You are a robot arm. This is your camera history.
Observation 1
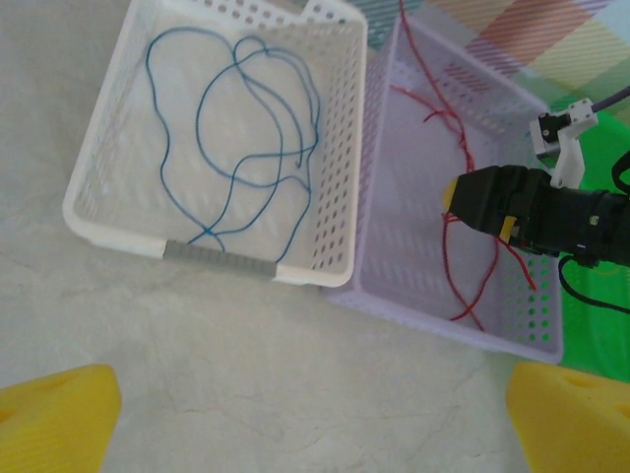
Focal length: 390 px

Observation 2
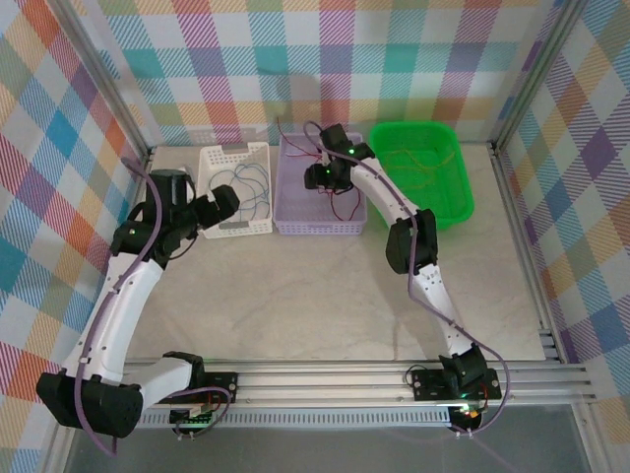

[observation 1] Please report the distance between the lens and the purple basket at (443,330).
354 millimetres

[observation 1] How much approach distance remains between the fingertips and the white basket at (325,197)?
297 millimetres

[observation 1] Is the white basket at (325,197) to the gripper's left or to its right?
right

